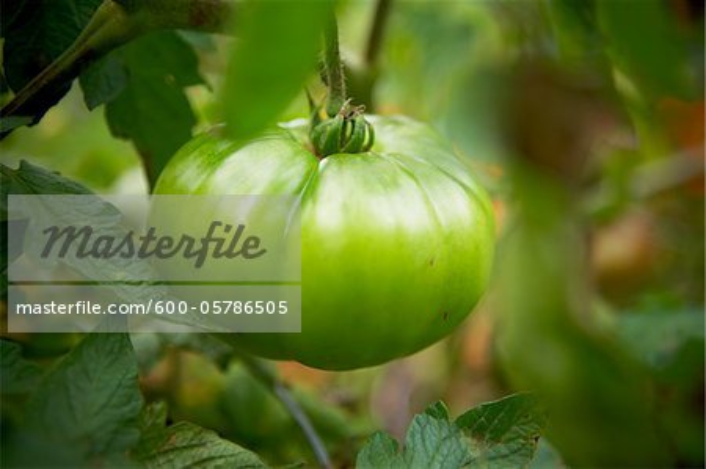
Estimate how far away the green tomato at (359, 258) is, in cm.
56.7
